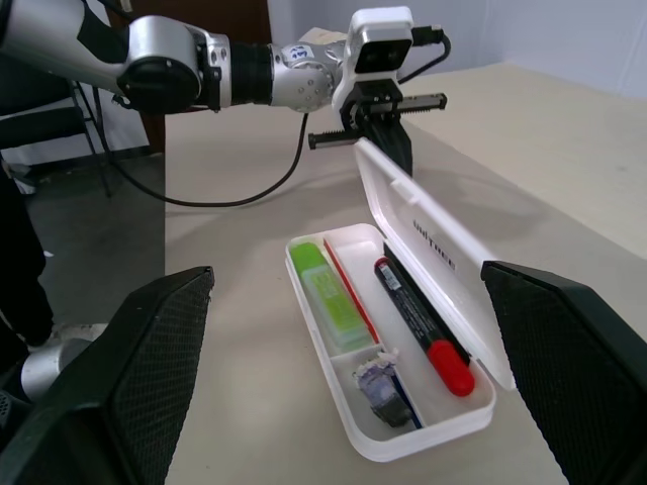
**Question:** The green highlighter width? Tell me briefly.
**Answer:** Probably around 26 mm.

